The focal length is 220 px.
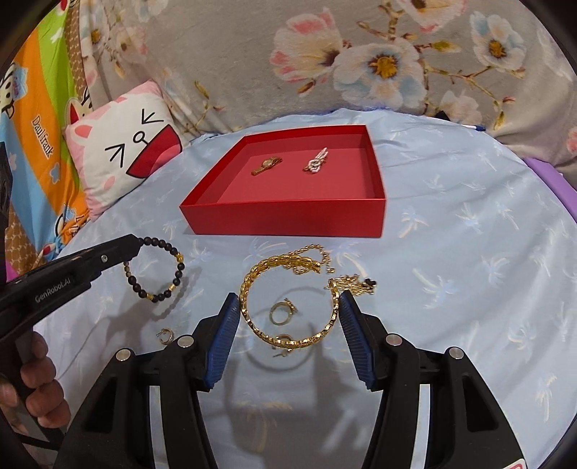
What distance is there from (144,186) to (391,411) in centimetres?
64.0

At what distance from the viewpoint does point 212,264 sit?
243 millimetres

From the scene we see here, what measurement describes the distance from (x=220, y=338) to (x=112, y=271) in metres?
0.310

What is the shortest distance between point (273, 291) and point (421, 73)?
21.43 inches

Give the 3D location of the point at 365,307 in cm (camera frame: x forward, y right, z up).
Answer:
(17.5, 6.4, -5.4)

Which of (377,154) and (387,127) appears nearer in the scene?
(377,154)

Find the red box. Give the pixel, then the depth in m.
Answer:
(281, 216), 0.232 m

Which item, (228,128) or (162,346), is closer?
(162,346)

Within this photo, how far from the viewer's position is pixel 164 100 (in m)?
0.535

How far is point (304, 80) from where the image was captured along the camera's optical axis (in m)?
0.434

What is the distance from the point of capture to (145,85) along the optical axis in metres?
0.475

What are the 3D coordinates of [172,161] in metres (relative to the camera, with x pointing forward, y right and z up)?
(0.513, -0.316, 0.217)

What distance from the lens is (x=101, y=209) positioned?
44.6 centimetres

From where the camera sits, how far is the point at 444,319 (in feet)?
0.481

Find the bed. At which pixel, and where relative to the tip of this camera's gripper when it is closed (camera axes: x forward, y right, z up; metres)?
[468,202], offset (0.103, 0.246, 0.093)

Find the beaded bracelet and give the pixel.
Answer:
(158, 270)

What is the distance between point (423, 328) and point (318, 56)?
21.21 inches

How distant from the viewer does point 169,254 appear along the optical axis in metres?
0.270

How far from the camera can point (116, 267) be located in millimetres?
273

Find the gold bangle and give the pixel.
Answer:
(252, 317)

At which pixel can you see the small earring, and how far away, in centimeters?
(166, 335), 18.4 centimeters

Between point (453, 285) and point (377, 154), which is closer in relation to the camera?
point (453, 285)
